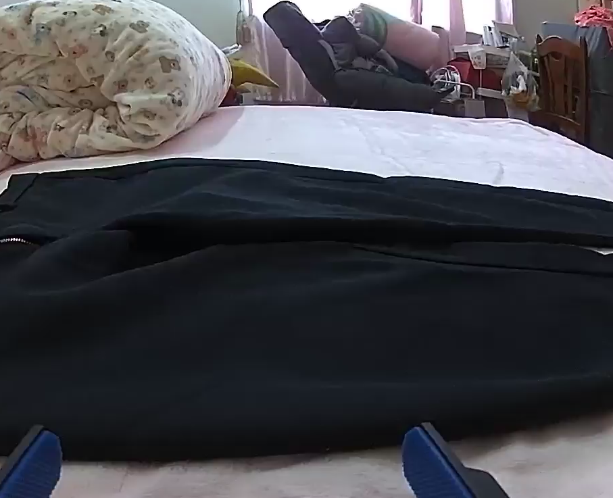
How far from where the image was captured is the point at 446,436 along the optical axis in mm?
142

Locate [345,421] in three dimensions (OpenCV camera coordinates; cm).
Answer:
(1.5, 6.0, 13.9)

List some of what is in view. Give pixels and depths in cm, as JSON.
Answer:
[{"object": "rolled bear-print duvet", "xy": [93, 76], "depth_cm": 63.5}]

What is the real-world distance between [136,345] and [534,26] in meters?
3.035

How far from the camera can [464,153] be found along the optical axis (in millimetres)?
733

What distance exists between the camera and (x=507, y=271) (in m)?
0.283

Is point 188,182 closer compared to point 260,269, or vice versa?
point 260,269

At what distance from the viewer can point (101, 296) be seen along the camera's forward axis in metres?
0.204

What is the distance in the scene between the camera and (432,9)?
2181 millimetres

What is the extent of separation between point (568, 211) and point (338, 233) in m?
0.329

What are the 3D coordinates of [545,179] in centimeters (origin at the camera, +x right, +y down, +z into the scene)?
(41.4, -13.3, 62.7)

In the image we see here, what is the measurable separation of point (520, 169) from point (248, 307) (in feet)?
2.083

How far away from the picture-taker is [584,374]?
16.8 centimetres

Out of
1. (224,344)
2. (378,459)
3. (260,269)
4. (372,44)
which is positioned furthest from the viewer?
(372,44)

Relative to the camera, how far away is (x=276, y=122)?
0.952 metres

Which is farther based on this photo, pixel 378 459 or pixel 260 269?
pixel 260 269

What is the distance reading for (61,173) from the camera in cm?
46.9

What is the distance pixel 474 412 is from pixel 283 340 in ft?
0.315
